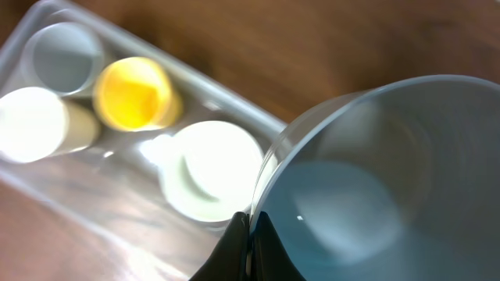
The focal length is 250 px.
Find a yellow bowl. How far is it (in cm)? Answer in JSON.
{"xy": [137, 104], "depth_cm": 29.9}
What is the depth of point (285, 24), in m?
0.356
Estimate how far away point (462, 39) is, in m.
0.360
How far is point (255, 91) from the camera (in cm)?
35.5
